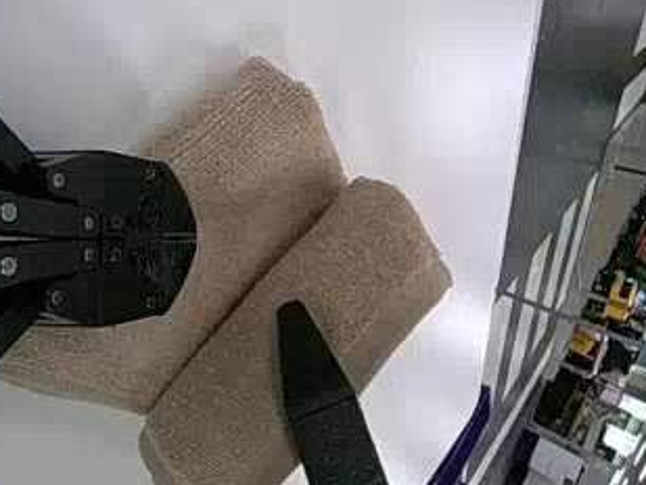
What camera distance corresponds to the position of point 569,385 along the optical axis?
8008 mm

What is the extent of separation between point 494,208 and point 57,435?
19.84 inches

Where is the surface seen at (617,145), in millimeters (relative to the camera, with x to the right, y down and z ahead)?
(4071, -1342, 5976)

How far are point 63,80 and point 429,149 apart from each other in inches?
11.27

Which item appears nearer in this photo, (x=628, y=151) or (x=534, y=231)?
(x=534, y=231)

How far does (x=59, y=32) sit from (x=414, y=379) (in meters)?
0.486

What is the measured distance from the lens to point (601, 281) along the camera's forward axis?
27.193 feet

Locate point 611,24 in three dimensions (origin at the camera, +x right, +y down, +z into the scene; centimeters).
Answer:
(270.5, -204.9, 404.0)

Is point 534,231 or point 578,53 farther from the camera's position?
point 534,231

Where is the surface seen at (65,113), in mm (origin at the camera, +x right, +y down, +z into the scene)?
(-94, -47, 169)

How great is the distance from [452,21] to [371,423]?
0.384 metres

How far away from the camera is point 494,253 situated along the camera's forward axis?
2.031 ft

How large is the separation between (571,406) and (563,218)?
4.745 m

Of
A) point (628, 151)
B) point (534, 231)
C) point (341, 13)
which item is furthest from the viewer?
point (628, 151)

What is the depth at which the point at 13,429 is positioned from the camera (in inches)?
7.66

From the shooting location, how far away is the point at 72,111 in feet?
0.558

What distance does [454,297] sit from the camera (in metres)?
0.552

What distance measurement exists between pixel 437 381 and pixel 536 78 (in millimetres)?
3092

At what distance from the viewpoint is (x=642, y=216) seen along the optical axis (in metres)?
9.267

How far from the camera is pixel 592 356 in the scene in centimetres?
778.9

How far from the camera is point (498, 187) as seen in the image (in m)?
0.546

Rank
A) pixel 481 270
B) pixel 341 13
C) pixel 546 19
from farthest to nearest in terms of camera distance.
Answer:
pixel 546 19 > pixel 481 270 > pixel 341 13

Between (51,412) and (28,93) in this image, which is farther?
(51,412)
